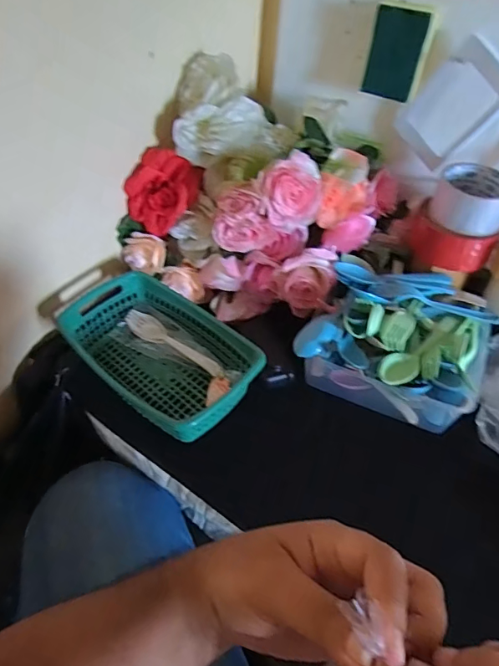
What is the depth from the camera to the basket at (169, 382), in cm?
58.8
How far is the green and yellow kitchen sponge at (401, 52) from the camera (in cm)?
59.5
